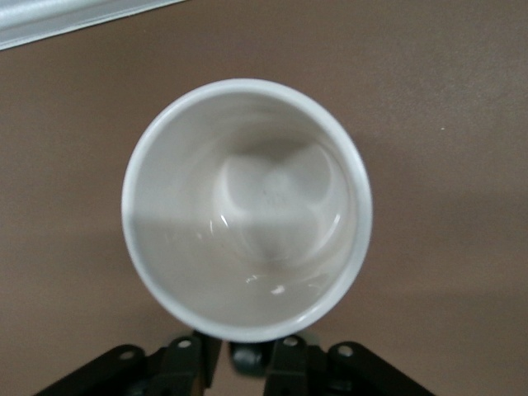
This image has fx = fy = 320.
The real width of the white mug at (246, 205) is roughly 9 centimeters.
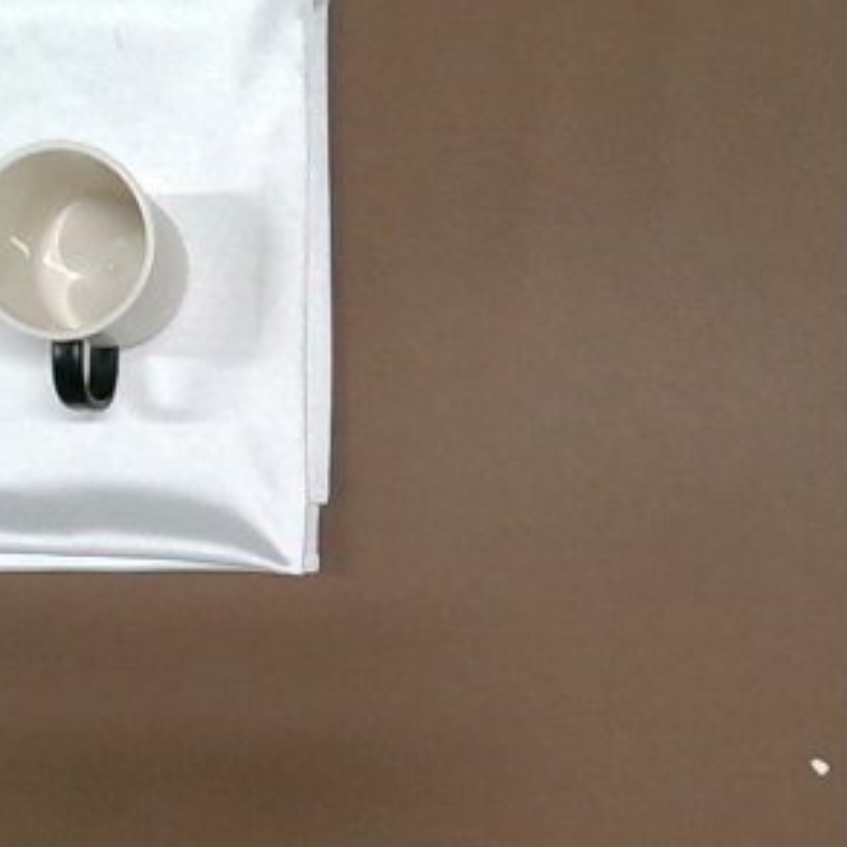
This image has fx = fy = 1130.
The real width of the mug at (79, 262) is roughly 10 centimeters.
